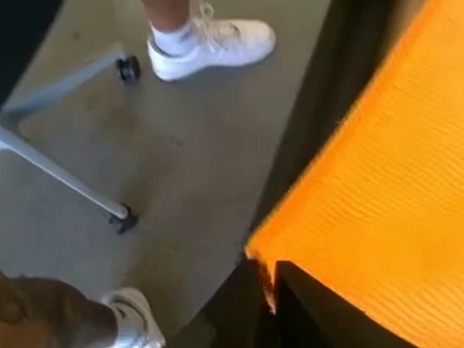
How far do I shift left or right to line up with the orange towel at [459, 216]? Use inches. Best guess: 2 inches right.
